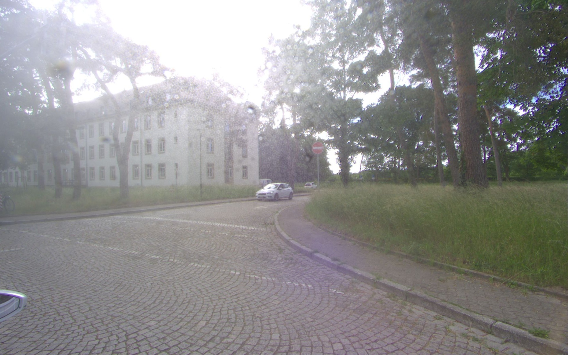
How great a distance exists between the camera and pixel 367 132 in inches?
713

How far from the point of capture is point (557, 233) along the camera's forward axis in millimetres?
4481

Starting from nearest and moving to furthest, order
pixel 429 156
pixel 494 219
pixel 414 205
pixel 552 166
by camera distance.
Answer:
pixel 494 219, pixel 414 205, pixel 552 166, pixel 429 156

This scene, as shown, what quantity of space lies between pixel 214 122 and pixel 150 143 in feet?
32.5

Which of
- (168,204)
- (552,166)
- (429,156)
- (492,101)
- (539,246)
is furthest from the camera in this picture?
(429,156)

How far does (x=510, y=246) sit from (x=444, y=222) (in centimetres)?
114

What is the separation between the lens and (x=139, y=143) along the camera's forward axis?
43808mm

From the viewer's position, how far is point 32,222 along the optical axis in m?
11.9

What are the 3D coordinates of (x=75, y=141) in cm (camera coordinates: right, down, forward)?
(-1251, -238, 1739)

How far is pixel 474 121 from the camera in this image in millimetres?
9447

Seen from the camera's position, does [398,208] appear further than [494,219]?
Yes

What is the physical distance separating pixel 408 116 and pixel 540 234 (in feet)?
48.9

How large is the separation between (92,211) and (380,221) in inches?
596

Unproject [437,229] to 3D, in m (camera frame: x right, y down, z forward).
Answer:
(3.12, 0.90, 5.91)

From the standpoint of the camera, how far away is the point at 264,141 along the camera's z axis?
7927 centimetres

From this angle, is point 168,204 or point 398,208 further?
point 168,204

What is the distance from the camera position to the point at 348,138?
16.6 meters

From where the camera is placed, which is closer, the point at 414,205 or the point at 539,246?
the point at 539,246

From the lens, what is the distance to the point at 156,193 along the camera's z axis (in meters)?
20.5

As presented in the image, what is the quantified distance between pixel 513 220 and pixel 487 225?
0.52 metres

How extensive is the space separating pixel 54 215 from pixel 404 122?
19.9 meters

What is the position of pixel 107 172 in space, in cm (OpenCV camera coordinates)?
(-2925, -160, 4794)

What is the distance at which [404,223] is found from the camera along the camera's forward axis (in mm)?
6452
